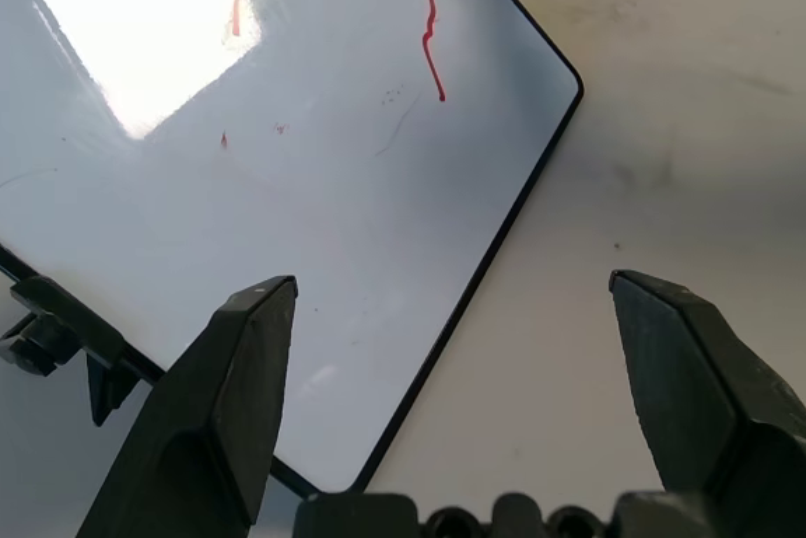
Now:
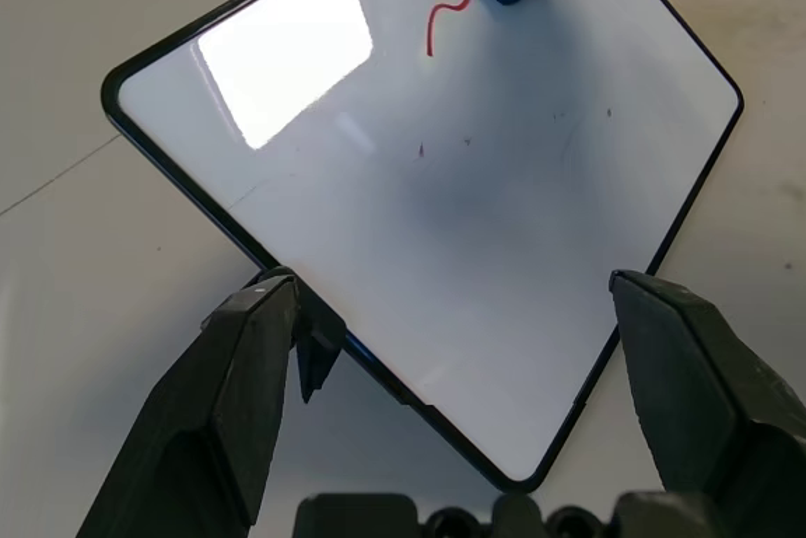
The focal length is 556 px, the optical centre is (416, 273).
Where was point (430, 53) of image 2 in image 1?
[237, 33]
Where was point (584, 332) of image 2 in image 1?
[417, 327]
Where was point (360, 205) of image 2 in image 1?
[147, 201]
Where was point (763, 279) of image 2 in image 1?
[598, 262]
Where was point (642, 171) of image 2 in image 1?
[479, 157]
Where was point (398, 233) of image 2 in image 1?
[195, 231]
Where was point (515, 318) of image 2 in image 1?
[339, 317]
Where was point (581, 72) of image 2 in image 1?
[412, 55]
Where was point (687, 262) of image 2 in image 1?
[527, 248]
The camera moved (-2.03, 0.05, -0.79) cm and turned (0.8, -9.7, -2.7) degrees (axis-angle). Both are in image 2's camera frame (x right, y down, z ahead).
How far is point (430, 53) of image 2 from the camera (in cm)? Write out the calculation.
In image 1: (237, 33)
Lens distortion: small
Corrected for the turn = (237, 33) rotated by (-0.8, 9.7, 2.7) degrees = (348, 45)
Parallax in x = 348 - 430 = -82 px
Pixels from centre = 348 - 416 = -68 px
Depth = (focal length * move right - pixels from centre * move ahead) / parallax = (556 * (-2.03) - (-68) * (-0.79)) / (-82) = (-1128.68 - 53.72) / (-82) = -1182.4 / (-82) = 14.4 cm
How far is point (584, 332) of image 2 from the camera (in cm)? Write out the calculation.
In image 1: (417, 327)
Lens distortion: small
Corrected for the turn = (417, 327) rotated by (-0.8, 9.7, 2.7) degrees = (509, 338)
Parallax in x = 509 - 584 = -75 px
Pixels from centre = 509 - 416 = 93 px
Depth = (focal length * move right - pixels from centre * move ahead) / parallax = (556 * (-2.03) - 93 * (-0.79)) / (-75) = (-1128.68 - (-73.47)) / (-75) = -1055.21 / (-75) = 14.1 cm
